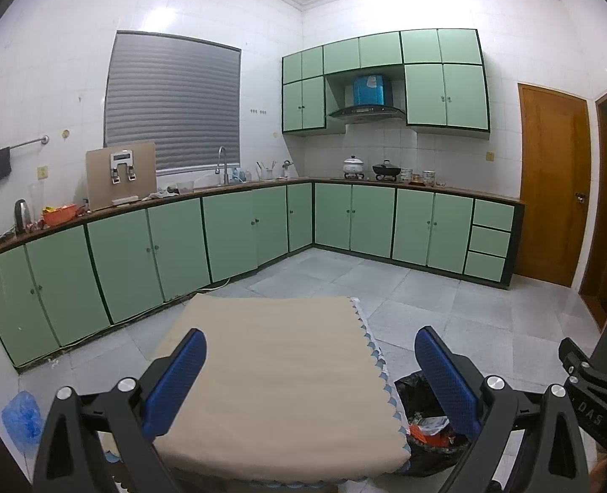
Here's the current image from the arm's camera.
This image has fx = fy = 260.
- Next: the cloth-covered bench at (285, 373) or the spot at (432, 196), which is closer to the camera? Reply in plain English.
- The cloth-covered bench at (285, 373) is nearer the lens.
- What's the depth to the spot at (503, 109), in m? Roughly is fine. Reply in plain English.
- About 1.7 m.
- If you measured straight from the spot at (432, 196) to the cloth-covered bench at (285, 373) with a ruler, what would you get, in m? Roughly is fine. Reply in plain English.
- Roughly 2.0 m in a straight line.
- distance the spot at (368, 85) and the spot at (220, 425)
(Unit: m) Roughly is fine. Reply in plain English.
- Around 2.9 m, point to point.
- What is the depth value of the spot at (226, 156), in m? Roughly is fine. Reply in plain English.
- Maybe 2.3 m.
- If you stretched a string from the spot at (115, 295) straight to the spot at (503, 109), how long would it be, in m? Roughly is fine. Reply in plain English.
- About 3.7 m apart.
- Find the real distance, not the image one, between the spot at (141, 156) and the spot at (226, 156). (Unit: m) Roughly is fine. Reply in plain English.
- About 1.0 m, straight-line.
